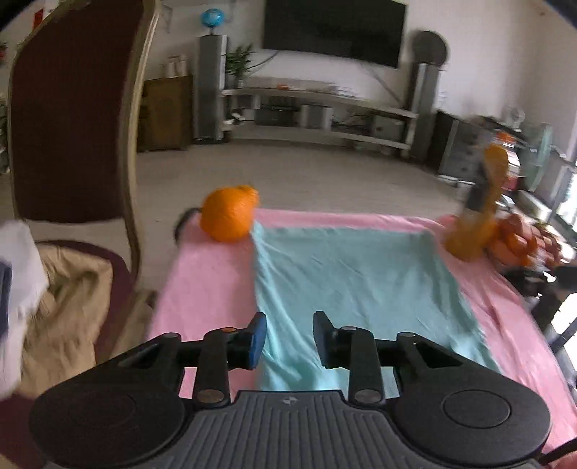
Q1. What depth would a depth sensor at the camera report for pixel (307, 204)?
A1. 141 cm.

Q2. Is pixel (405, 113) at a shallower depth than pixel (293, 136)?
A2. Yes.

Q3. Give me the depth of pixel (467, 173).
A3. 198 cm.

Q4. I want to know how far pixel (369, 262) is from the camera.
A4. 48 cm.

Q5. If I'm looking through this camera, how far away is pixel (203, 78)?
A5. 170 cm.

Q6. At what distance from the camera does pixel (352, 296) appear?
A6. 41 cm.

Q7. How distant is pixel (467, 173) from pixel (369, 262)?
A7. 223 cm.

